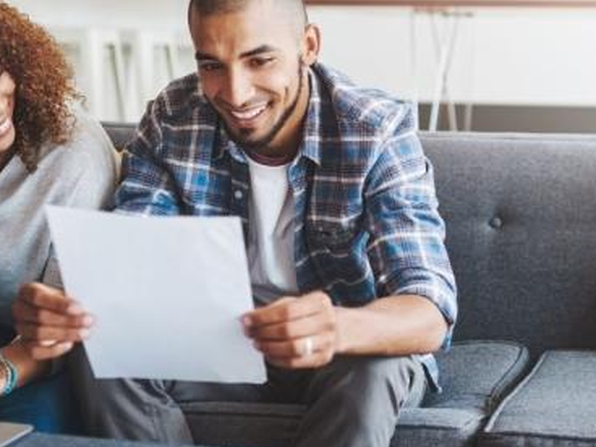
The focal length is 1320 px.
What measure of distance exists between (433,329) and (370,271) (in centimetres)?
23

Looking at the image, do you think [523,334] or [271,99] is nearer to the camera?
[271,99]

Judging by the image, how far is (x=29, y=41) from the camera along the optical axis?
77.9 inches

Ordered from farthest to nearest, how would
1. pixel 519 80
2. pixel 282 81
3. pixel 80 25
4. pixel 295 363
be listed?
pixel 519 80, pixel 80 25, pixel 282 81, pixel 295 363

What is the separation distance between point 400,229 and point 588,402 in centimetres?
37

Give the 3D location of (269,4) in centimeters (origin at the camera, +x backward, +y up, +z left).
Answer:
(-184, 31, 4)

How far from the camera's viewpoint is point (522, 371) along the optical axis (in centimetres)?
218

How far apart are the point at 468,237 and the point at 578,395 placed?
0.47m

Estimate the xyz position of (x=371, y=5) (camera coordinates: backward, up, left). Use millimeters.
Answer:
(-5030, 830, -281)

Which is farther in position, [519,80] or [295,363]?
[519,80]

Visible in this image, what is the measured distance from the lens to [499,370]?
213 centimetres

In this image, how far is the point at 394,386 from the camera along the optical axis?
1751 mm

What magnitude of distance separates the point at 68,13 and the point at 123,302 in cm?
385

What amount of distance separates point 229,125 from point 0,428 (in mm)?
594

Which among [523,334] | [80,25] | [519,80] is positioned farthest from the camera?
[519,80]

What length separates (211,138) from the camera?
6.53 feet

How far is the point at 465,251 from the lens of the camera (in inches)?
91.7

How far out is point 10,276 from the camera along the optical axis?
198 cm

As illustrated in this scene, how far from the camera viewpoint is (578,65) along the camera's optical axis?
6.07 metres

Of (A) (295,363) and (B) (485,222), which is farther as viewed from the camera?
(B) (485,222)

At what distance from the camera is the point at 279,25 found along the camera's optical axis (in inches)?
72.5

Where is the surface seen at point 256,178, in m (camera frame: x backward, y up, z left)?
(-1.97, 0.07, 0.06)

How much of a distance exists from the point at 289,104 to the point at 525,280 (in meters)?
0.65
